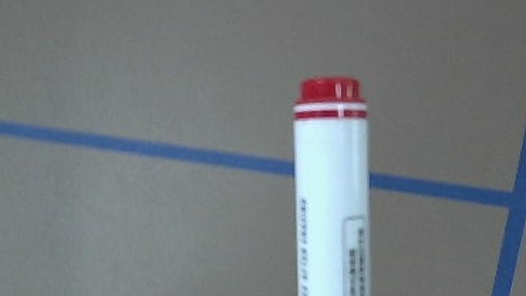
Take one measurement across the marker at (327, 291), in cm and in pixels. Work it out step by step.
Physical span ≈ 1.3 cm
Opposite edges: (298, 292), (369, 291)
Span in the image = √((369 - 298)² + (292 - 291)²) = 71 px
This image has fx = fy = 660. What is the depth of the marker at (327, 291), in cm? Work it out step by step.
Depth = focal length · physical span / span in the image = 660 · 1.3 / 71 = 12.1 cm
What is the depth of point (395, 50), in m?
0.35
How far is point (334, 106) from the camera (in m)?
0.12
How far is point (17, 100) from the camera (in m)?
0.43
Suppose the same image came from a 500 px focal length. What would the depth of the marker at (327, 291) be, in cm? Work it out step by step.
Depth = focal length · physical span / span in the image = 500 · 1.3 / 71 = 9.2 cm
